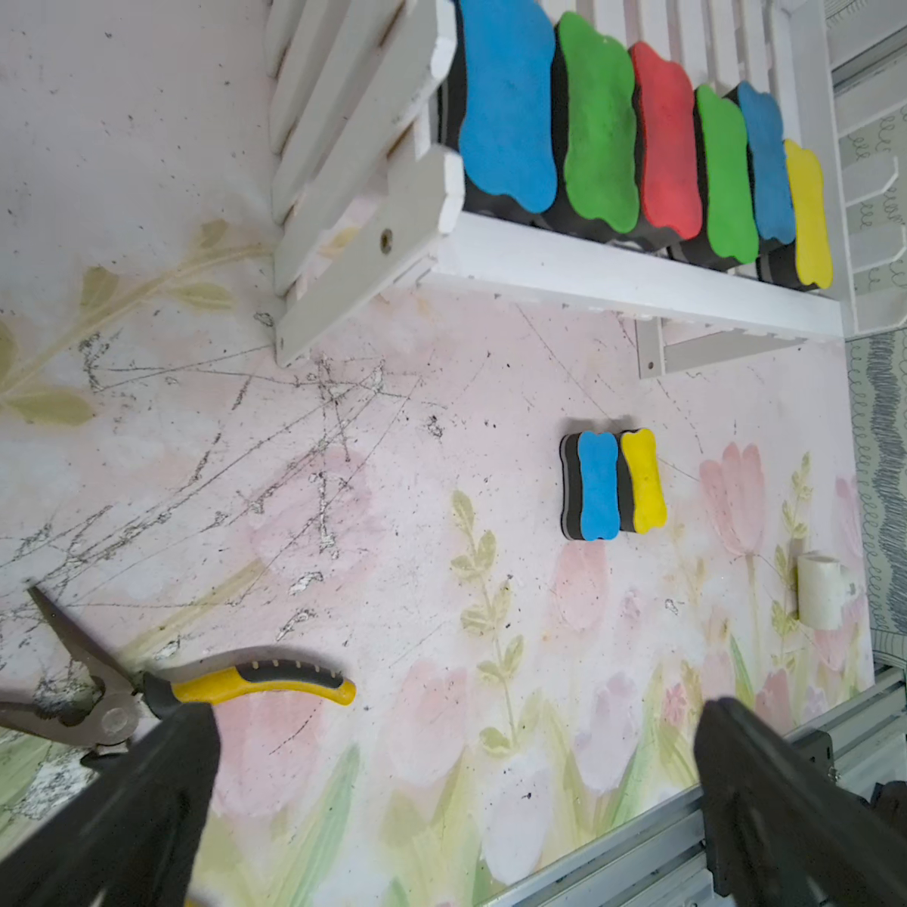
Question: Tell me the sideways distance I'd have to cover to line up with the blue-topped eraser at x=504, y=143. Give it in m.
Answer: Around 0.015 meters right.

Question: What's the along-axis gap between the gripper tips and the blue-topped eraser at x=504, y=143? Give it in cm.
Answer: Roughly 11.9 centimeters.

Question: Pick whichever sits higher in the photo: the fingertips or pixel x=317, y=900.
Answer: The fingertips are higher in the photo.

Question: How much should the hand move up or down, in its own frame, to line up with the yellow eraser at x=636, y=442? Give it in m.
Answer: It's 0.082 meters down in the gripper's frame.

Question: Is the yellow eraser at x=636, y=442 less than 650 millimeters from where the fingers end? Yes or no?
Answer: yes

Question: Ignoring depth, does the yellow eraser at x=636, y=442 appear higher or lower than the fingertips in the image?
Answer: The yellow eraser at x=636, y=442 is higher in the image.

